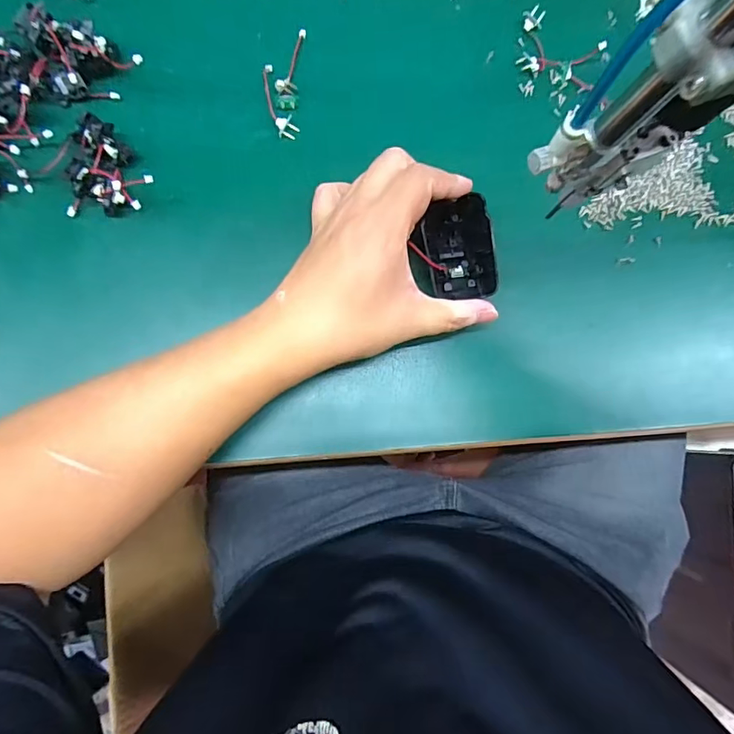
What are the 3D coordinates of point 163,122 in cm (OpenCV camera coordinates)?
(-14.4, -17.2, 35.2)

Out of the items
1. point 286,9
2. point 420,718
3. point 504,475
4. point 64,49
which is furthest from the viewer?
point 504,475

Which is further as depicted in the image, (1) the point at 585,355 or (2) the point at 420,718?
(1) the point at 585,355

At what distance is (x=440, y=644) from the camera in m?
0.314

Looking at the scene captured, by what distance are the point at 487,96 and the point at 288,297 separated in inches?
8.97

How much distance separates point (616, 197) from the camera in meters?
0.369

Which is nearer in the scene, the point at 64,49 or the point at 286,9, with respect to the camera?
the point at 64,49

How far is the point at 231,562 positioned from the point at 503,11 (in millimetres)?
539

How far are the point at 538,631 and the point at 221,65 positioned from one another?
0.437 meters

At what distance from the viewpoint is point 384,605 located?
14.09 inches

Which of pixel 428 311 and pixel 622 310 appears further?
pixel 622 310

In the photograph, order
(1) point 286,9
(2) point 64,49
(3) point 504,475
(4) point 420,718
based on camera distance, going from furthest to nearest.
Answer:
1. (3) point 504,475
2. (1) point 286,9
3. (2) point 64,49
4. (4) point 420,718

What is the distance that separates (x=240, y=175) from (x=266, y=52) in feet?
0.305

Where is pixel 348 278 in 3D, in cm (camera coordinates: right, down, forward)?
(-1.0, -5.0, 28.4)

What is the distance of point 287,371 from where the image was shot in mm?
291

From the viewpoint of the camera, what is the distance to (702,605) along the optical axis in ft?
2.564

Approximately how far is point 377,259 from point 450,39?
0.706 feet

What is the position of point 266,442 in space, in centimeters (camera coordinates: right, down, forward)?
(-6.9, 5.1, 34.0)

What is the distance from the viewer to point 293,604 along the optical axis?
364 millimetres

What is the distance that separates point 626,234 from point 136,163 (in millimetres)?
355

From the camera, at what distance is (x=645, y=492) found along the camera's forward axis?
51.1 centimetres

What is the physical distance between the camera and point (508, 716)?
0.848 ft

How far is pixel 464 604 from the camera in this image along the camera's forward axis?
1.122 feet
